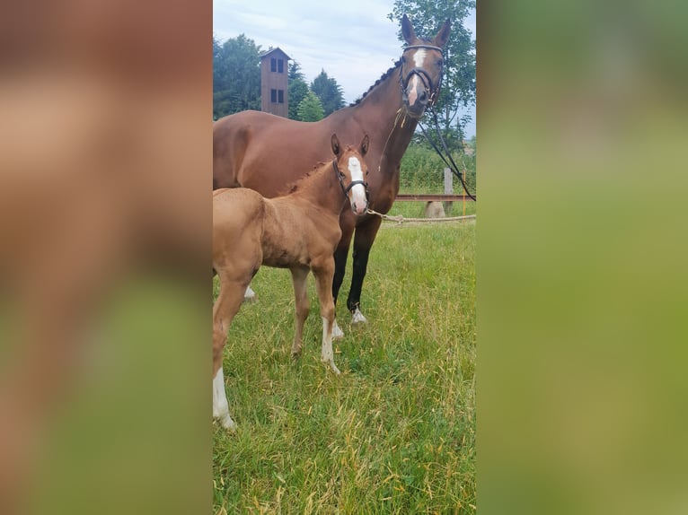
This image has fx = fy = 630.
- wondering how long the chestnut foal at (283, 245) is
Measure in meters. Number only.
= 1.83
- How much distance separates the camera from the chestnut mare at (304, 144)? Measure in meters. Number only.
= 4.28
